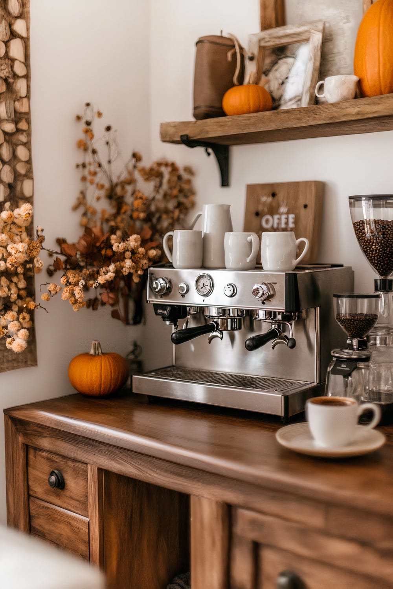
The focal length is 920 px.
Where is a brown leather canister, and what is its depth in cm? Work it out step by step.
Pixel: (215, 73)
Edge pixels: (203, 118), (225, 36)
Span in pixels = √((225 - 203)² + (118 - 36)²) = 85 px
Physical span ≈ 16.2 cm
Distance from the camera = focal length · physical span / span in pixels = 920 · 16.2 / 85 = 175.3 cm
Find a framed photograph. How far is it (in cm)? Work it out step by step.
Pixel: (286, 63)
Edge pixels: (281, 108), (291, 26)
Span in pixels = √((291 - 281)² + (108 - 26)²) = 83 px
Physical span ≈ 15.4 cm
Distance from the camera = focal length · physical span / span in pixels = 920 · 15.4 / 83 = 170.7 cm
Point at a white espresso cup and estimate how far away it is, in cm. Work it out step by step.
Pixel: (337, 420)
Edge pixels: (308, 422), (380, 416)
Span in pixels = √((380 - 308)² + (422 - 416)²) = 72 px
Physical span ≈ 10.5 cm
Distance from the camera = focal length · physical span / span in pixels = 920 · 10.5 / 72 = 134.2 cm
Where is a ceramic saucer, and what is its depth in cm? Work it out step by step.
Pixel: (310, 447)
Edge pixels: (276, 439), (383, 445)
Span in pixels = √((383 - 276)² + (445 - 439)²) = 107 px
Physical span ≈ 15.9 cm
Distance from the camera = focal length · physical span / span in pixels = 920 · 15.9 / 107 = 136.7 cm
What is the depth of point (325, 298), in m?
1.579
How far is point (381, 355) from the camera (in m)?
1.548
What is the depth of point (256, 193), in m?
1.810
